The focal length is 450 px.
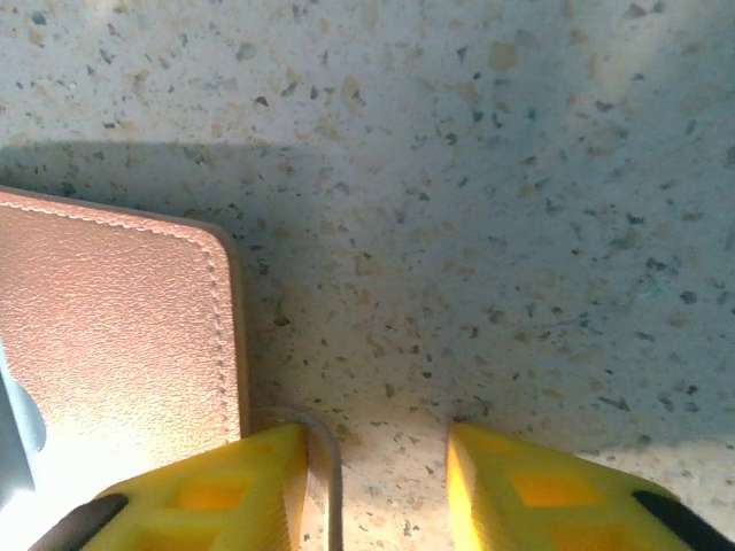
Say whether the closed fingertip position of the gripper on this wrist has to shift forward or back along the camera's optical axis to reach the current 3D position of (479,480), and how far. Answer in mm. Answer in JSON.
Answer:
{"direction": "back", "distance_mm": 25}

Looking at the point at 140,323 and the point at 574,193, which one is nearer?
the point at 574,193

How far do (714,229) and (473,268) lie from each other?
36 mm

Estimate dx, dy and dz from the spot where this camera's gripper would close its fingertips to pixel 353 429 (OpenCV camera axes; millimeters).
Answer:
(-5, -2, 5)

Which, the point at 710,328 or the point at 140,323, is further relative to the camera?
the point at 140,323

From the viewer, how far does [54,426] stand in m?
0.116

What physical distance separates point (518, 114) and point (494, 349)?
0.041 metres

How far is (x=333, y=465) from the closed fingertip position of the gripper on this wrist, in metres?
0.011

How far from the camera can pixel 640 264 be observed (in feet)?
0.236

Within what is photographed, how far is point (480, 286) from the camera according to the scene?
0.080 meters

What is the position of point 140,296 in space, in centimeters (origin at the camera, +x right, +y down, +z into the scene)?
(-4.9, 0.4, 9.5)

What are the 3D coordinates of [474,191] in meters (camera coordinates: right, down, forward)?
(0.017, -0.015, 0.074)

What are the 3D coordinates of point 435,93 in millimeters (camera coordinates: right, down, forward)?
(11, -29, 71)

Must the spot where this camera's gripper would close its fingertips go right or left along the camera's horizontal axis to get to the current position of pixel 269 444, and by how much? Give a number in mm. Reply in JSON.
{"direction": "left", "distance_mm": 19}

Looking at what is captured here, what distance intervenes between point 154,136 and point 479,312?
7.0cm

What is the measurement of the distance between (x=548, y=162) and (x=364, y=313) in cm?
4.2

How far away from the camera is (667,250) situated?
0.070 metres

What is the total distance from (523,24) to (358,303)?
0.053 meters

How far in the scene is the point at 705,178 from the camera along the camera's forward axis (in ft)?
0.215

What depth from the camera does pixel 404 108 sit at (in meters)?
0.073

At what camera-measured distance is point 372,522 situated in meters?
0.106

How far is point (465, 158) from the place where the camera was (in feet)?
0.239

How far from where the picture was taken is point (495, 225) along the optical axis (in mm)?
75
